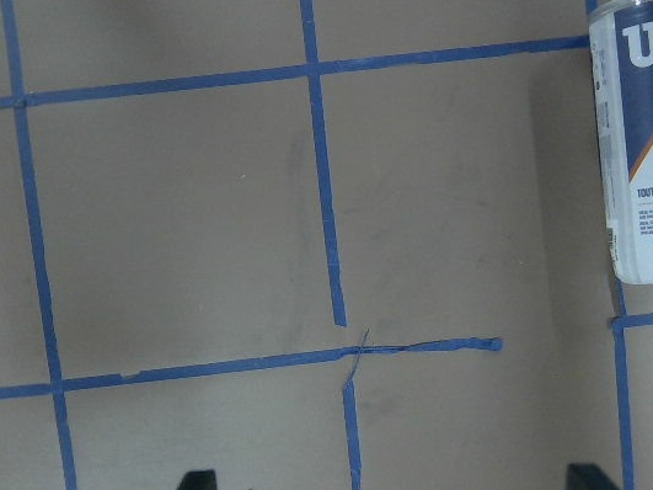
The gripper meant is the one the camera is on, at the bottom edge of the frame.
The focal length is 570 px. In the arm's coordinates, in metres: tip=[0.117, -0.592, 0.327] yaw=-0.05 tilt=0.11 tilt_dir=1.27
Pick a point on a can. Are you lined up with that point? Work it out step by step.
Can: pixel (642, 32)
Spot straight below the gripper: (351, 338)
Offset right in the picture ~ 0.213 m
Offset up in the picture ~ 0.224 m
Picture right, in the arm's axes = (cos(yaw), sin(yaw)) = (cos(-0.05), sin(-0.05)) = (0.999, -0.050)
Picture up, in the arm's axes = (-sin(yaw), cos(yaw)) = (0.050, 0.999)
Move = offset right * picture right + offset up * picture up = 0.213 * (0.999, -0.050) + 0.224 * (0.050, 0.999) = (0.224, 0.213) m
New position = tip + move = (0.117, -0.592) + (0.224, 0.213) = (0.341, -0.379) m
Distance to move = sqrt(0.224**2 + 0.213**2) = 0.309 m
Lined up (within 0.02 m)? 0.309 >= 0.02, so no
